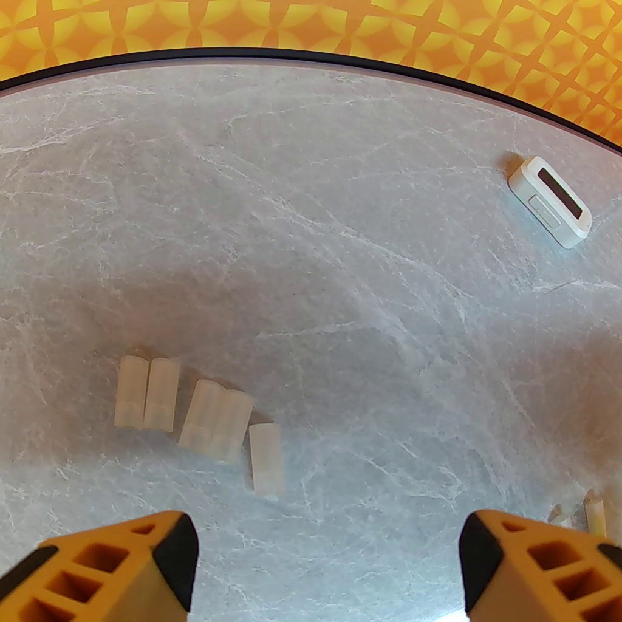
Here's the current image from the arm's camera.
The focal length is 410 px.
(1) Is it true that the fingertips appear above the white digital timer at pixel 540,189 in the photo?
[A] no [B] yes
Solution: A
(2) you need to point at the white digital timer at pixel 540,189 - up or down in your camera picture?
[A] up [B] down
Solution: A
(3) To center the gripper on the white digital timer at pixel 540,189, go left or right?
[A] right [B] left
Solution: A
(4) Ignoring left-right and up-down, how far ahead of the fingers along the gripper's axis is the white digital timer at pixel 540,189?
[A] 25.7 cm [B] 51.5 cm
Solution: A
